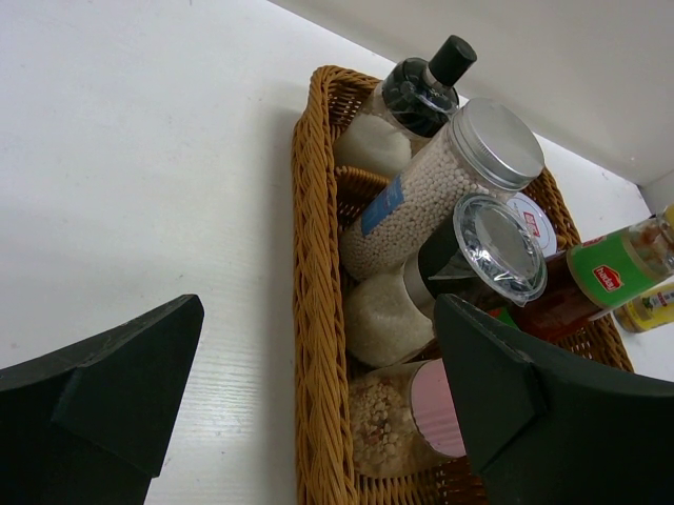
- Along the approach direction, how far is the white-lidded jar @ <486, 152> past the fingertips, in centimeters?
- The white-lidded jar @ <486, 152>: 9.4 cm.
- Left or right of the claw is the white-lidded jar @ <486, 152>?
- For the white-lidded jar @ <486, 152>, it's right.
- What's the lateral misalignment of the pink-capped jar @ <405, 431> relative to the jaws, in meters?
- Estimate: 0.044 m to the right.
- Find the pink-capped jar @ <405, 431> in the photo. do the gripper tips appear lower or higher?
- The gripper tips are higher in the photo.
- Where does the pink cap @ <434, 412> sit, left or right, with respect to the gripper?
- Right!
